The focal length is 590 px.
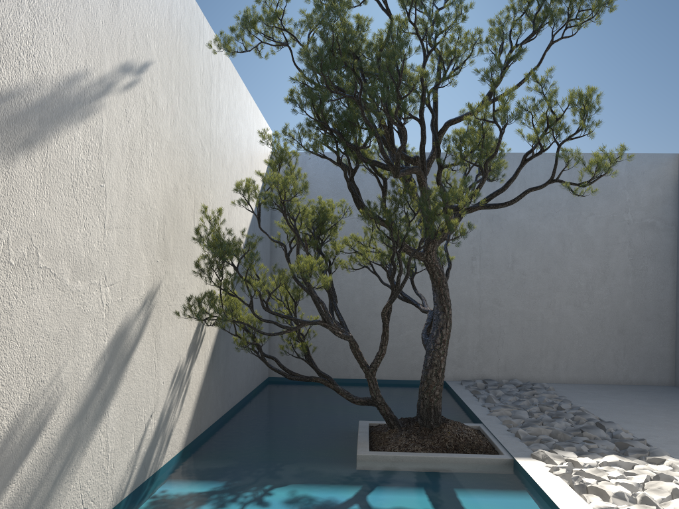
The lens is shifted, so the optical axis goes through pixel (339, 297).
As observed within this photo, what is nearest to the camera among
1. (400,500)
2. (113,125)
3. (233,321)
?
(113,125)

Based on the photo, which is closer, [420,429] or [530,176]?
[420,429]

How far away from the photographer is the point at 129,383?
295cm

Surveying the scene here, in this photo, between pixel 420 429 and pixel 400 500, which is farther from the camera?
pixel 420 429

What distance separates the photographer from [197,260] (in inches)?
131

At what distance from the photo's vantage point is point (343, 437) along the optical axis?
4.41 m

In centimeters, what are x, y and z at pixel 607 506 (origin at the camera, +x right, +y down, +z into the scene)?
(132, 103, 288)

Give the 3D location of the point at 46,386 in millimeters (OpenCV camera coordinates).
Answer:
(-1093, 334, 2184)

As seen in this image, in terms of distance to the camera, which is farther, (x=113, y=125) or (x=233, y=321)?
(x=233, y=321)

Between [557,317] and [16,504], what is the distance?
6.25m

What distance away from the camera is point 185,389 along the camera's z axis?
12.7 ft

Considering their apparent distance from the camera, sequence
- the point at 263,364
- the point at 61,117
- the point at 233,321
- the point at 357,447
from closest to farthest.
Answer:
the point at 61,117 → the point at 233,321 → the point at 357,447 → the point at 263,364

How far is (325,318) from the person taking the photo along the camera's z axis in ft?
12.7

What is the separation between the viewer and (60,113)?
2.26 metres

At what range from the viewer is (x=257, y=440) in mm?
4286

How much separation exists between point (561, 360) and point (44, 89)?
6.32m

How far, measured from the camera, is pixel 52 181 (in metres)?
2.20

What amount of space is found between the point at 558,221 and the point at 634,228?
895 mm

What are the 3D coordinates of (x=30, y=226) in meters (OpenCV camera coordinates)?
(-1.09, -0.25, 2.07)

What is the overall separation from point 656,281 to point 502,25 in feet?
14.9

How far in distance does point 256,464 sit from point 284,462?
18 cm

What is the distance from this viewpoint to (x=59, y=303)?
227cm

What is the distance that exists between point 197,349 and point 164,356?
0.67 m
